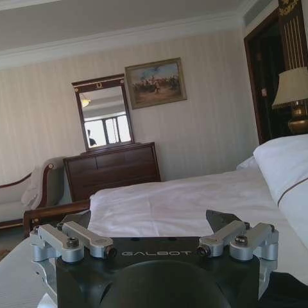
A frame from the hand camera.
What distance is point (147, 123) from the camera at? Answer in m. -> 3.68
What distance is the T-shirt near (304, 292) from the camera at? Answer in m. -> 0.38
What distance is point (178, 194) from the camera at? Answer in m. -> 1.24
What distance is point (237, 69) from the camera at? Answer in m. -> 3.78
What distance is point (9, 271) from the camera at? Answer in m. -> 1.07
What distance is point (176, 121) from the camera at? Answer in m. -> 3.72
